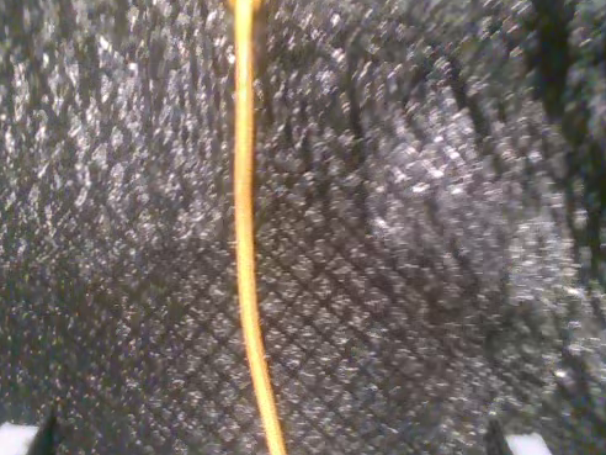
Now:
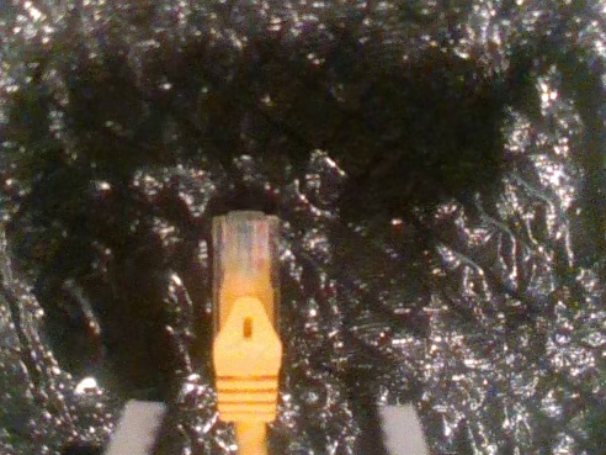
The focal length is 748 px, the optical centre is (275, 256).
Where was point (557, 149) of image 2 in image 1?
out of view
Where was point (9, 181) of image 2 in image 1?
out of view
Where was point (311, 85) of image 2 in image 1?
out of view
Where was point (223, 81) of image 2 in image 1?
out of view
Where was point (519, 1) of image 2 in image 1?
out of view
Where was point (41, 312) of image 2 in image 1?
out of view
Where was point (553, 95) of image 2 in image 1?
out of view
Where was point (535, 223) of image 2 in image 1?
out of view
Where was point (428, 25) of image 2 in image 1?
out of view
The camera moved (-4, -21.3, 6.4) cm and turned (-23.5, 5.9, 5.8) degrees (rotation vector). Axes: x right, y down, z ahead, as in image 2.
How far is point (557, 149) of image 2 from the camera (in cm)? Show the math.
Same point in image 1: out of view, so can't triangulate
Estimated depth: about 13.2 cm
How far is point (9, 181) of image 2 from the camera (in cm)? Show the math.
Same point in image 1: out of view, so can't triangulate
Estimated depth: about 12.6 cm
